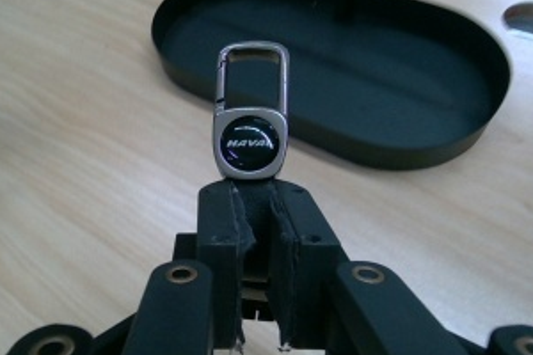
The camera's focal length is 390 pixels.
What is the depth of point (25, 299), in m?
0.272
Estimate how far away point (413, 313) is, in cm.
6.0
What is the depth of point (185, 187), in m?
0.298
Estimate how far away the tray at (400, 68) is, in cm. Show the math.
True size ≈ 30.0 cm
Edge pixels: (155, 13), (494, 113)
Apparent size = √((494 − 155)² + (113 − 13)²) = 353 px
Depth = focal length × true size / apparent size = 390 × 30.0 / 353 = 33.1 cm
